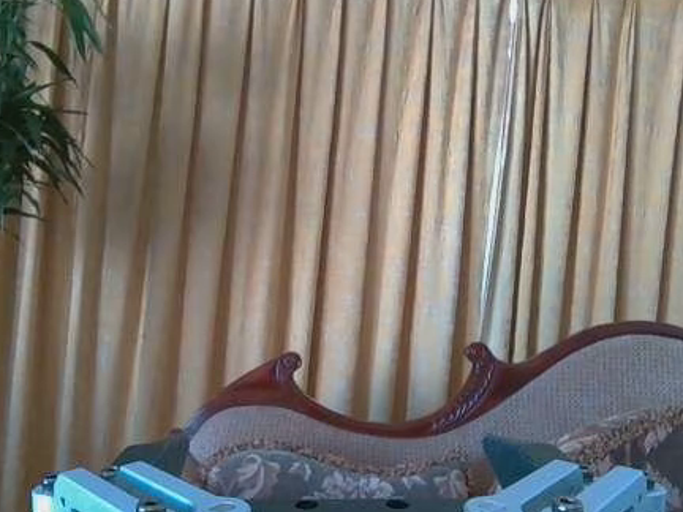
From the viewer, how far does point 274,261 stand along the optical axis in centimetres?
239.3

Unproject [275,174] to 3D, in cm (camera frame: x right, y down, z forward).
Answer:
(-25.5, -31.0, 241.7)

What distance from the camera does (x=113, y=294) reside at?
7.712 feet

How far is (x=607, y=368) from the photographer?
6.050 ft

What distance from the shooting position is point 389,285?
240.2 centimetres

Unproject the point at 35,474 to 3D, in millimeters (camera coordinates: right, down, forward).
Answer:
(-1114, 797, 2146)

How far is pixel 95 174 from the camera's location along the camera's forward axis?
2.370m

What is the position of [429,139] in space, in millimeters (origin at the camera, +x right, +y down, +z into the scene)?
(333, -442, 2450)

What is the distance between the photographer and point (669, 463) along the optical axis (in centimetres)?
157.5

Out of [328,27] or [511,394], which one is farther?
[328,27]

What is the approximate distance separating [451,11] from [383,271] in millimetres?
1035

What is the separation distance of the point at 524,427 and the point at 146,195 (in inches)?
62.43

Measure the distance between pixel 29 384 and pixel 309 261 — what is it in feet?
3.840

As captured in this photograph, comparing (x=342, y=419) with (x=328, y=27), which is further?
(x=328, y=27)

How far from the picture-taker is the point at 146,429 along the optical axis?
7.649ft

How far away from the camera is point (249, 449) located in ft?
5.147

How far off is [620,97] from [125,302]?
209.2cm

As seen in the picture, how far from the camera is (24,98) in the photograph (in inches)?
68.25

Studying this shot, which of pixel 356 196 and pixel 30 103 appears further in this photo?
pixel 356 196

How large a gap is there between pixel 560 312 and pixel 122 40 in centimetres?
200.3

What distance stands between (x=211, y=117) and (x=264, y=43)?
35.4 centimetres
